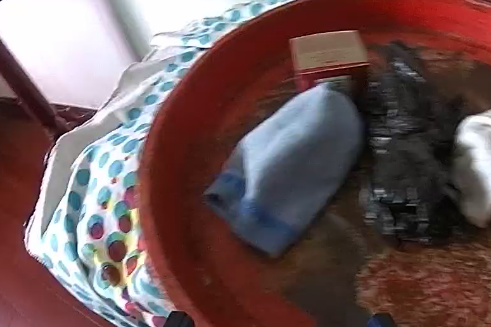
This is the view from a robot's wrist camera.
1. Need depth of the light blue cloth from the camera. Use cm. Reply in plain English.
Estimated at 21 cm.
2. What's the end-to-end length of the light blue cloth (cm)? Reply in plain English.
Roughly 10 cm.
3. Determine whether the light blue cloth is wider than 14 cm.
No
